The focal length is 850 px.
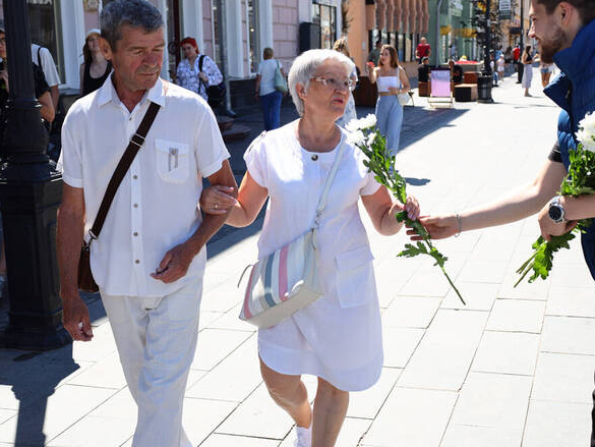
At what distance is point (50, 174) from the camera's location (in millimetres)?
5282

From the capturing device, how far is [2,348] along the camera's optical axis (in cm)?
521

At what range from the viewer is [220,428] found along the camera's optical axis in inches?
155

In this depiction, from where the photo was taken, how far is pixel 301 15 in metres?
24.8

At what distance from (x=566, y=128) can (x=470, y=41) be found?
6282 centimetres

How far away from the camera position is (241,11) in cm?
2061

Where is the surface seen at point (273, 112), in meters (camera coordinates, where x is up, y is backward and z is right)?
(1.98, -15.28, -0.43)

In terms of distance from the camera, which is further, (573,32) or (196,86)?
(196,86)

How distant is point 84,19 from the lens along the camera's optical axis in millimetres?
14520

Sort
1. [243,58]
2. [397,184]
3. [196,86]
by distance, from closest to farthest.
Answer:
[397,184] → [196,86] → [243,58]

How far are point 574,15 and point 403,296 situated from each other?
3.64 metres

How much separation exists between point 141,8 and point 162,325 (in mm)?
1085

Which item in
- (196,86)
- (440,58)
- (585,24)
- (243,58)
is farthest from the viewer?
(440,58)

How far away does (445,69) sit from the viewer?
2350cm

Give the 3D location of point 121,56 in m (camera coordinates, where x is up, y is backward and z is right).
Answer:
(0.56, -2.90, -0.59)

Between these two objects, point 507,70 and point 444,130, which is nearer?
point 444,130

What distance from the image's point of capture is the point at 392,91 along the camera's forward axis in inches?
454

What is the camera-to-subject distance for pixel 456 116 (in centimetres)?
2088

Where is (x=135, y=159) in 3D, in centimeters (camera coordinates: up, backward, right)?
(22, -295, -55)

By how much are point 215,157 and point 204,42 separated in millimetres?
16497

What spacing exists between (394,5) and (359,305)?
38.2 metres

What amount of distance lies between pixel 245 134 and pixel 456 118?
658cm

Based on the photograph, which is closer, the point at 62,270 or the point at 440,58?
the point at 62,270
